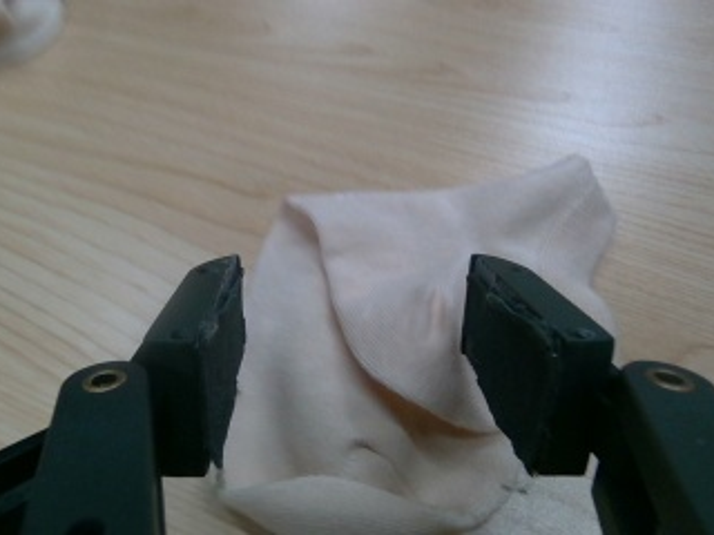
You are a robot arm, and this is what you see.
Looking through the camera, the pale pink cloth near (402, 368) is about 109 mm away.
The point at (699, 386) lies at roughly 68 mm from the camera.
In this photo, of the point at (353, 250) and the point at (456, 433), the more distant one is the point at (353, 250).
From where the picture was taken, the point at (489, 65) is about 209 mm away.
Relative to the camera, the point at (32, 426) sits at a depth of 117 mm.
